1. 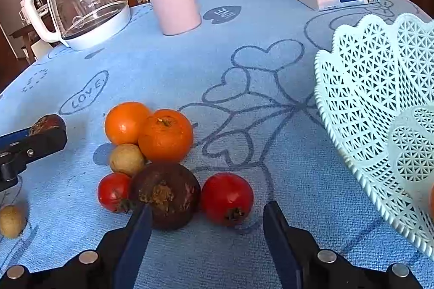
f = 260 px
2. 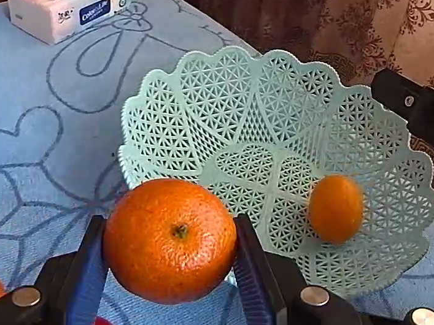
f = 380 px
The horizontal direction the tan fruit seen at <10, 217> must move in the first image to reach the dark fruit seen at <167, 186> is right.
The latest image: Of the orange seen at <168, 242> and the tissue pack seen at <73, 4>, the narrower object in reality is the orange.
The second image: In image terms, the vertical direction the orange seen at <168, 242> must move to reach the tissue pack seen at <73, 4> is up.
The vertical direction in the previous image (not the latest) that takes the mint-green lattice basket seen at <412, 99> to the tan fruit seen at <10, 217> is down.
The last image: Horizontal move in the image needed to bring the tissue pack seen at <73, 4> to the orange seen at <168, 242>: right.
